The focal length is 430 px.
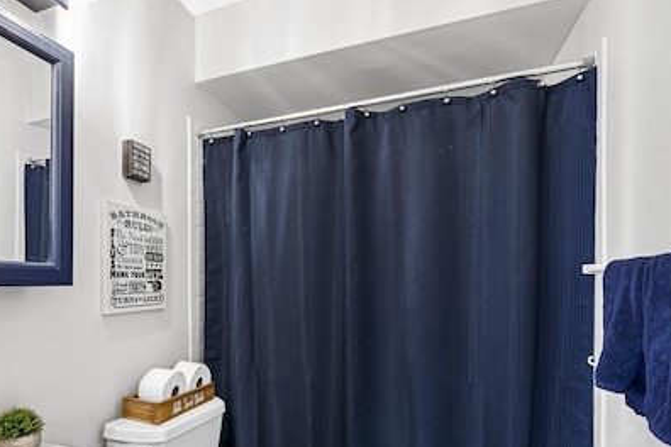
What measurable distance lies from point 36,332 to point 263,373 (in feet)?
2.86

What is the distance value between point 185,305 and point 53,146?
2.66 feet

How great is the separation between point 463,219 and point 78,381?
1323mm

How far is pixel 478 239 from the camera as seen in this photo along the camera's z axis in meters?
1.49

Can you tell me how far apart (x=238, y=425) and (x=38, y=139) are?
124cm

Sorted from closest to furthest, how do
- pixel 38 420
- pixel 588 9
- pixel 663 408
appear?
pixel 663 408
pixel 38 420
pixel 588 9

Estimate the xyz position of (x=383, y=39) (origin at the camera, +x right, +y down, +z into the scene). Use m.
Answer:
(0.15, -0.62, 1.61)

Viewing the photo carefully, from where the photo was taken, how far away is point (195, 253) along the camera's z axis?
1698 millimetres

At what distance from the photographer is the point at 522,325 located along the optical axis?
55.2 inches

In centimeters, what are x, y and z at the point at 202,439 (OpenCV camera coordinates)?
(-45, 73, 130)

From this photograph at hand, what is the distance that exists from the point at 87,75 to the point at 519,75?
132cm

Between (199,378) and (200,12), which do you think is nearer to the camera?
(199,378)

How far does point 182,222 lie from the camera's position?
164 centimetres

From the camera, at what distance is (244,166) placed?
5.76ft

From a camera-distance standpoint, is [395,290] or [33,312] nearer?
[33,312]

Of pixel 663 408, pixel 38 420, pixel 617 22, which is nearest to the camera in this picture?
pixel 663 408

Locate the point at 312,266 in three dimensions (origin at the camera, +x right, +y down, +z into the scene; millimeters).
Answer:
(-101, 173, 1619)

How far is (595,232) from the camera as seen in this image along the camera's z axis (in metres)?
1.37

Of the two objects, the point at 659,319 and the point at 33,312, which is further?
the point at 33,312

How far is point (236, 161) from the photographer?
172 centimetres

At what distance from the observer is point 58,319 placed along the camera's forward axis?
41.2 inches

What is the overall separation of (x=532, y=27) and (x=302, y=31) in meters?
0.78

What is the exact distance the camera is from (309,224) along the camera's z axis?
1647 millimetres
